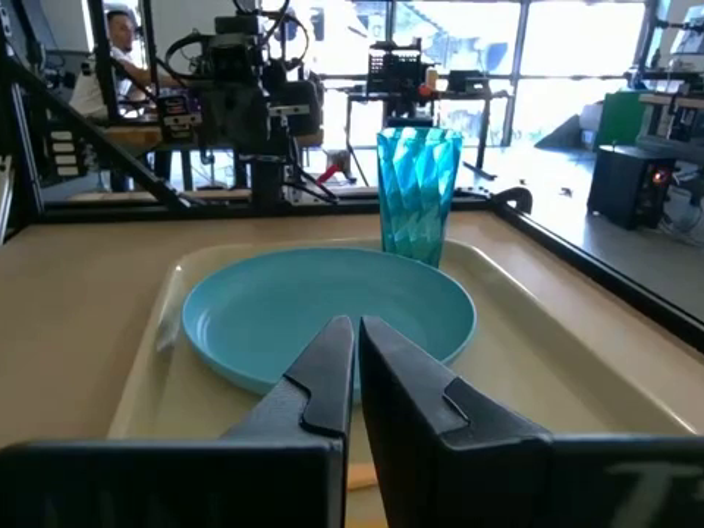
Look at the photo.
**what is distance of the spot at (512, 59) to the camera
Reply in plain English.**
The spot at (512, 59) sits about 486.7 cm away.

**Can you tell how far the spot at (637, 389) is from the camera? Reply in plain English.**
Close to 35.0 cm.

**Give the depth of the spot at (116, 396) relative to the camera. Reply in plain English.**
It's 33.5 cm away.

**Which is at less depth: the spot at (546, 101) or the spot at (443, 434)? Reply in plain English.**
The spot at (443, 434) is closest.

**Estimate depth: the spot at (179, 272). Reply in plain English.**
Approximately 50.2 cm.

**In this picture, how far from the camera is the spot at (46, 332)? Reply in plain English.**
Maybe 41.6 cm.

**Measure the spot at (179, 272) to the spot at (46, 332), straight line. Reply in plain English.**
Best guess: 13.9 cm.

**Determine the distance from the spot at (443, 434) to the spot at (546, 101). Reply in plain English.**
Roughly 561.9 cm in a straight line.

